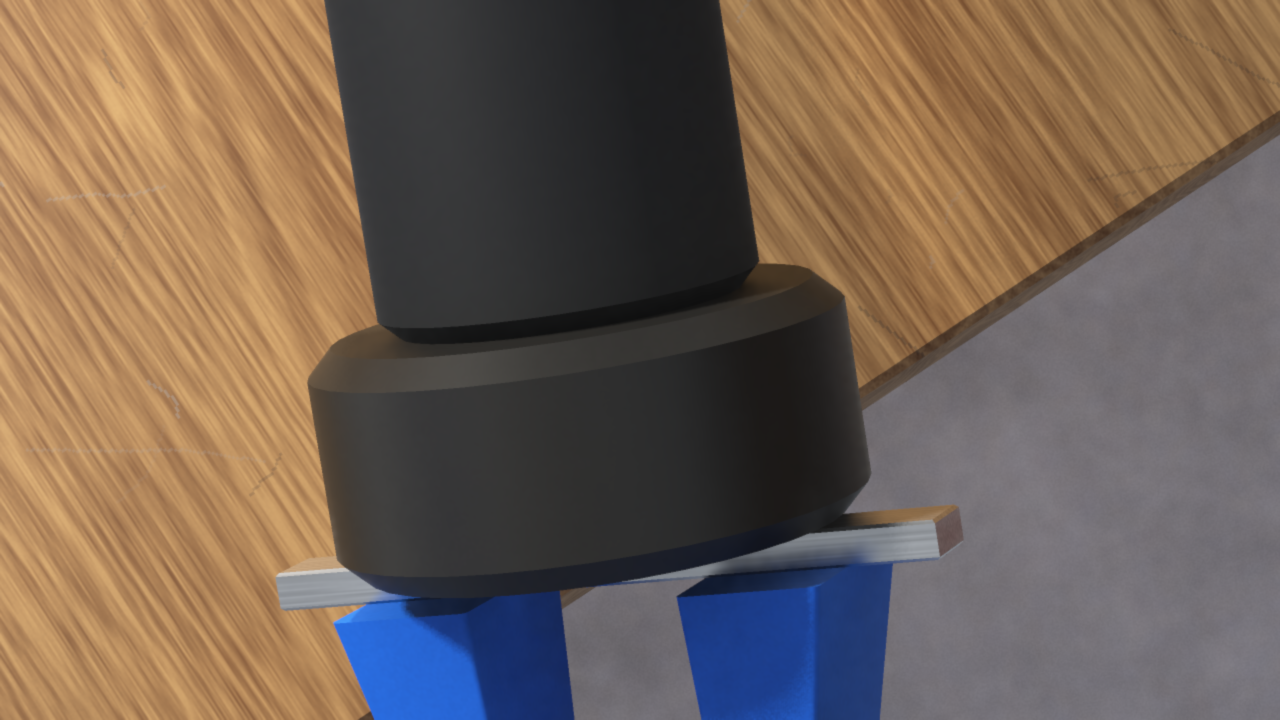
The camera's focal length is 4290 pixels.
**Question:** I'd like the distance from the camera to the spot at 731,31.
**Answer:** 0.955m

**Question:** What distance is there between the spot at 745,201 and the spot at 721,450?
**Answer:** 0.044m

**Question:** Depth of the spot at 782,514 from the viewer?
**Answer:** 0.615m

